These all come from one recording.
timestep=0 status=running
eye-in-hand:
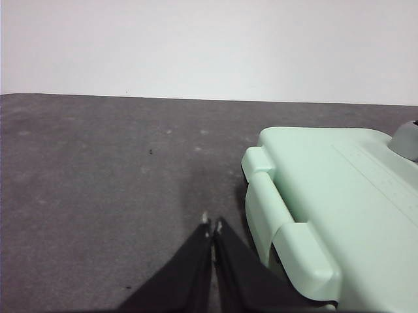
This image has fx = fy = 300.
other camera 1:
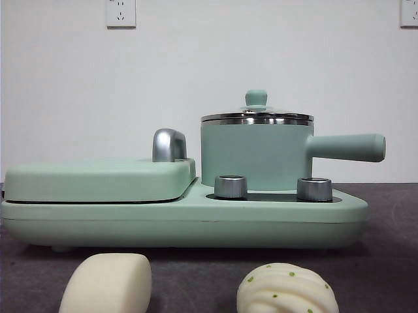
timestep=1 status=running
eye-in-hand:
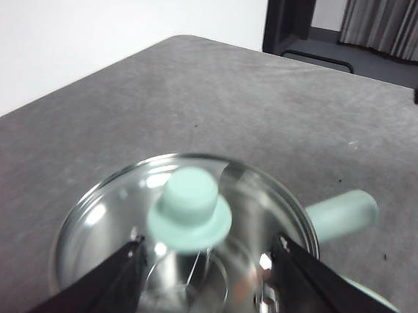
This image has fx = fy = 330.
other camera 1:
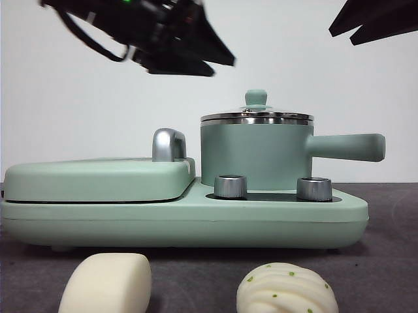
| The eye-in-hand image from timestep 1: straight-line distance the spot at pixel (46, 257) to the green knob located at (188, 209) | 255 mm |
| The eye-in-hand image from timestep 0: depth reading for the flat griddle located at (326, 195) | 237 mm |
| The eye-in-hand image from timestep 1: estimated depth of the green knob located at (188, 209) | 179 mm |
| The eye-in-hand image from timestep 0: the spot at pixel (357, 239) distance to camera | 195 mm |
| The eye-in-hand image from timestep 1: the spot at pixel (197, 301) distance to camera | 241 mm |
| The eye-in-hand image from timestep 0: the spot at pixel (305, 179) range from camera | 258 mm |
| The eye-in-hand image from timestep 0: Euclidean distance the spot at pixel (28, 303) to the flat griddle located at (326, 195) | 249 mm |
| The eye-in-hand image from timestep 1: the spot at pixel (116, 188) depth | 243 mm |
